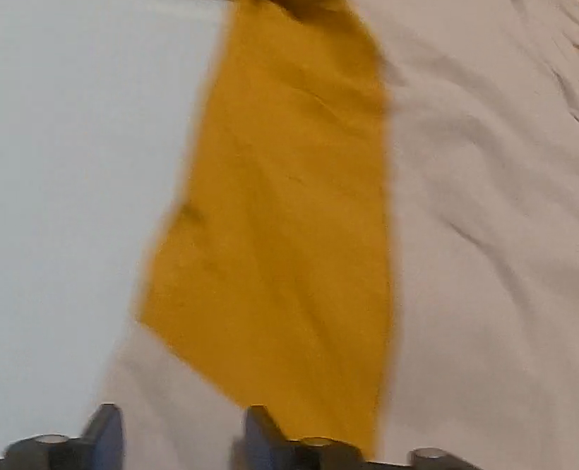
Input: Now find how far pixel 181,66 is from pixel 224,125. (Unit: millimeters)
Output: 85
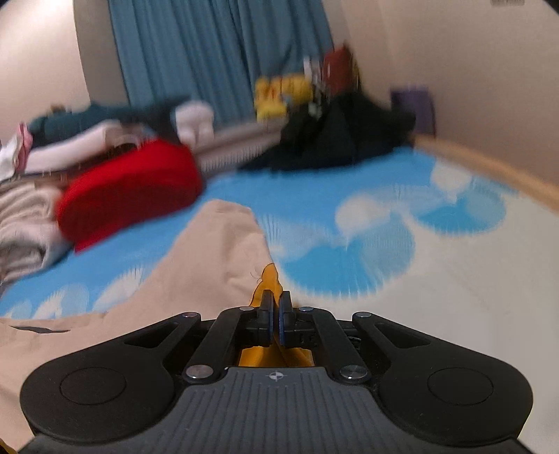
Input: Now find how far pixel 188,128 is from pixel 270,184. (Unit: millimeters)
Output: 719
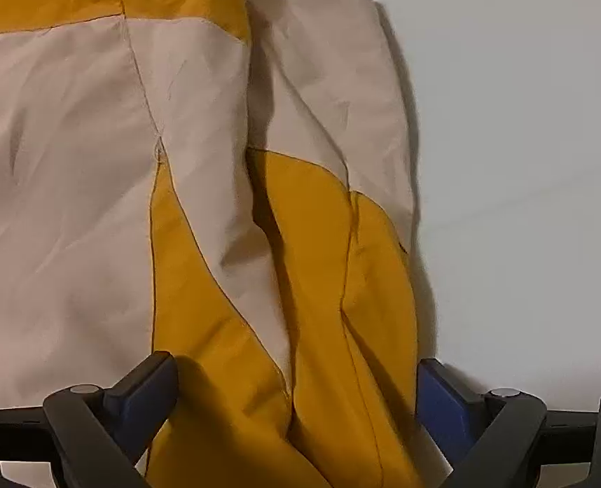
Input: Now find how far pixel 19,133 is from pixel 459,72. (Unit: millimeters)
Output: 181
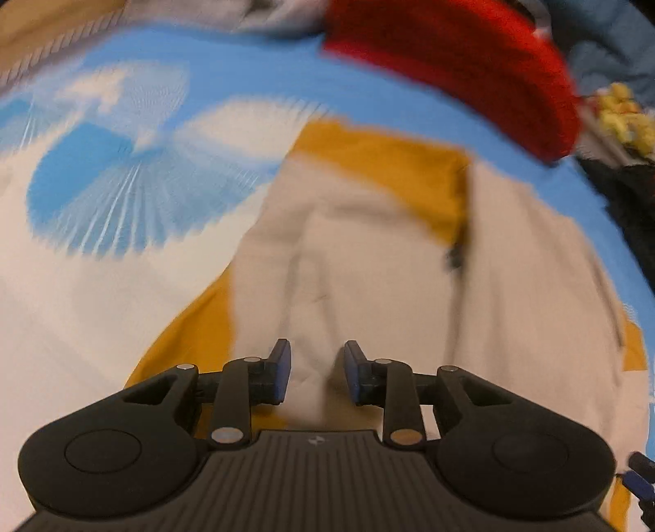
Input: Now find how far pixel 211,251 is from pixel 262,237. (Unit: millimeters)
Output: 49
